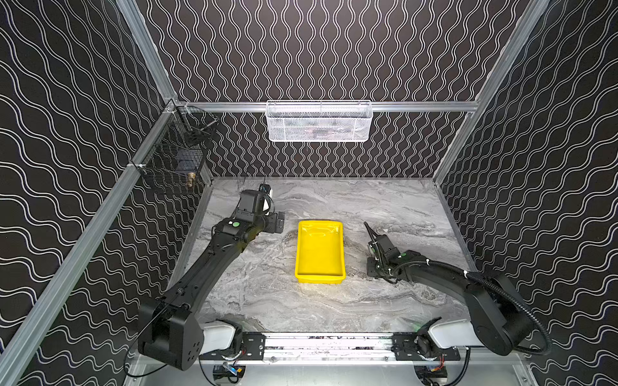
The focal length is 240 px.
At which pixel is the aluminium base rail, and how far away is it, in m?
(363, 347), 0.772 m
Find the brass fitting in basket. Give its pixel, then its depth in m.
(191, 175), 0.829 m
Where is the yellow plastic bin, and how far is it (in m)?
(320, 258), 0.930 m
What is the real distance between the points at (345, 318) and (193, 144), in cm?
85.8
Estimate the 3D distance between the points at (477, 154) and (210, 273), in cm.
105.2
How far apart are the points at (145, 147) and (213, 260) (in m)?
0.521
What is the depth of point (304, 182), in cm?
121.6
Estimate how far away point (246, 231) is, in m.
0.571
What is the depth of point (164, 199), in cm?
90.6
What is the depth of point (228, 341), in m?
0.629
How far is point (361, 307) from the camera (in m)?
0.842
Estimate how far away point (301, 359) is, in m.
0.749
